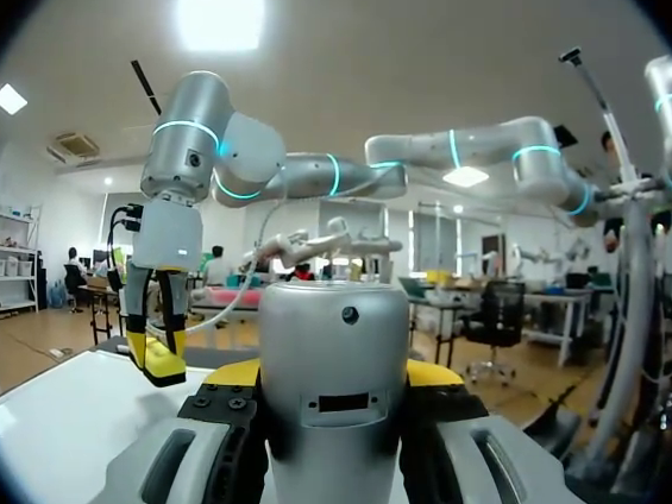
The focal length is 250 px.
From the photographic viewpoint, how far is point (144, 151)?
2.797 metres

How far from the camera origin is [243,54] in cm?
148.2

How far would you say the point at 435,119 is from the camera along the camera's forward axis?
240.1 centimetres

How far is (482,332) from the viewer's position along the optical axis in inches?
78.11

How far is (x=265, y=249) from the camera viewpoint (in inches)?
60.51

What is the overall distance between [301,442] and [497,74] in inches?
101.73

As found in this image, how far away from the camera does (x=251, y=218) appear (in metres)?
4.353

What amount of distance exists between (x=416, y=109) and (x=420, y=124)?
0.289 m

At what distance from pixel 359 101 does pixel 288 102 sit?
0.736m

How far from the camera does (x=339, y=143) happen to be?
10.348 feet

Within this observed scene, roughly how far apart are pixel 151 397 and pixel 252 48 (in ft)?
7.304

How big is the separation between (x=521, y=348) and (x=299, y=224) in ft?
13.705

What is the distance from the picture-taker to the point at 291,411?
2.64 inches

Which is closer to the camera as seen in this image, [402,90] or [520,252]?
[402,90]

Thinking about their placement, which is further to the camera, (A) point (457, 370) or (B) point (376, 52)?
(A) point (457, 370)

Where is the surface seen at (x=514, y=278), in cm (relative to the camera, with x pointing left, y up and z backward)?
(-258.7, -38.3, -298.4)

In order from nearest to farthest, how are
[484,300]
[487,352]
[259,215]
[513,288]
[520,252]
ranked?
[513,288], [484,300], [487,352], [520,252], [259,215]

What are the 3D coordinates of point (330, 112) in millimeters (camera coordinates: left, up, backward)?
(67, 1530, -2458)

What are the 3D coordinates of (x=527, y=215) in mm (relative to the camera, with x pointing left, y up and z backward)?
(-3513, 678, -3624)

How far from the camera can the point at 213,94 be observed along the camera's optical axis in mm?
258

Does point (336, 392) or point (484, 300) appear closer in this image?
point (336, 392)

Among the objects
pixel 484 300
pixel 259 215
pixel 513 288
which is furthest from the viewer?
pixel 259 215

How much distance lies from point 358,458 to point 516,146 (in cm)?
59.5
